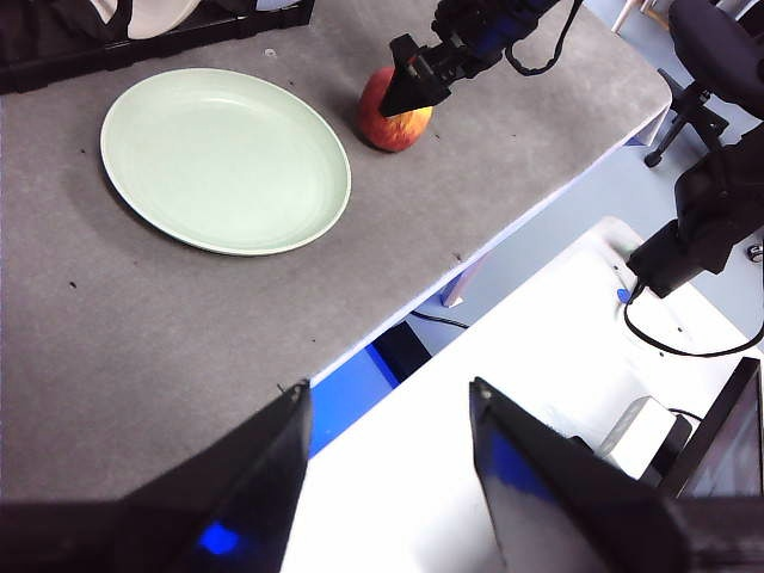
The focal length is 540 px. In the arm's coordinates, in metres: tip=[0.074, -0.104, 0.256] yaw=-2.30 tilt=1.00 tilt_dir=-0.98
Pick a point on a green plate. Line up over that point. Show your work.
Green plate: at (223, 160)
Going straight down, the gripper lands at: (244, 552)
Offset right in the picture ≈ -0.064 m
Offset up in the picture ≈ 0.302 m
Picture right, in the arm's axes = (cos(yaw), sin(yaw)) = (cos(-2.30), sin(-2.30)) = (-0.666, -0.746)
Picture up, in the arm's axes = (-sin(yaw), cos(yaw)) = (0.746, -0.666)
Move = offset right × picture right + offset up × picture up = -0.064 × (-0.666, -0.746) + 0.302 × (0.746, -0.666) = (0.268, -0.153) m
Goal = tip + move = (0.074, -0.104) + (0.268, -0.153) = (0.342, -0.257) m
Distance to move = √(0.268² + (-0.153)²) = 0.309 m
Lined up to begin with (within 0.02 m)? 0.309 ≥ 0.02, so no
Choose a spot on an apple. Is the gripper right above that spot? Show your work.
Apple: at (390, 134)
Going straight down, the gripper lands at: (244, 552)
Offset right in the picture ≈ 0.083 m
Offset up in the picture ≈ 0.374 m
Picture right, in the arm's axes = (cos(yaw), sin(yaw)) = (cos(-2.30), sin(-2.30)) = (-0.666, -0.746)
Picture up, in the arm's axes = (-sin(yaw), cos(yaw)) = (0.746, -0.666)
Move = offset right × picture right + offset up × picture up = 0.083 × (-0.666, -0.746) + 0.374 × (0.746, -0.666) = (0.224, -0.311) m
Goal = tip + move = (0.074, -0.104) + (0.224, -0.311) = (0.298, -0.415) m
Distance to move = √(0.224² + (-0.311)²) = 0.383 m
Lined up (within 0.02 m)? 0.383 ≥ 0.02, so no
